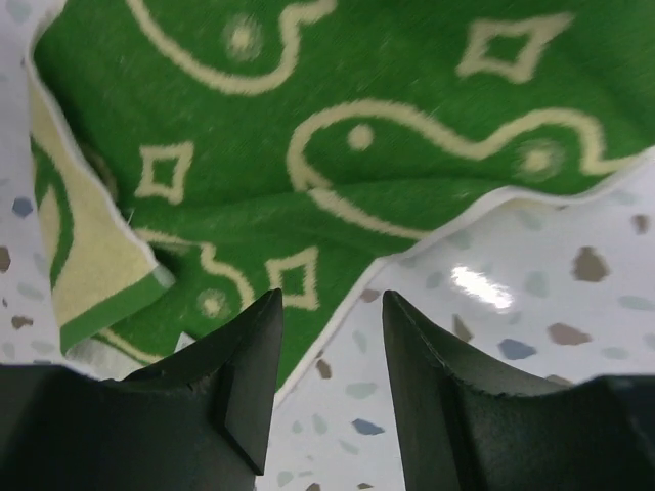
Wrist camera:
Which way, and how far, should the hand shift sideways to be centered on the green towel at 282,142? Roughly is fine. Say it as you would aloud.
twenty-five millimetres to the left

Ignoring left-right and up-down, how far ahead of the fingers along the gripper's axis is the green towel at 282,142? Roughly is fine. Say it as you would aloud.
eighty-seven millimetres

